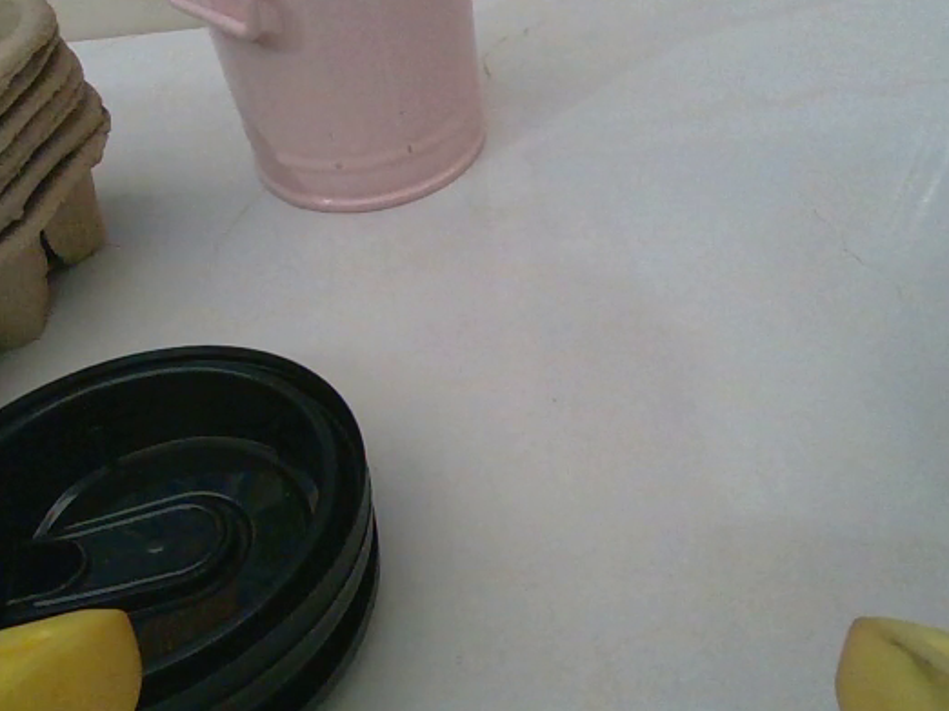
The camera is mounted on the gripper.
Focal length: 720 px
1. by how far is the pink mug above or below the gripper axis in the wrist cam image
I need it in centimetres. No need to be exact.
Up by 7 centimeters
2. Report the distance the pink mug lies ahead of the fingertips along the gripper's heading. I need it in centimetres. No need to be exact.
17 centimeters
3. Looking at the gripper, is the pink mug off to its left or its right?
Left
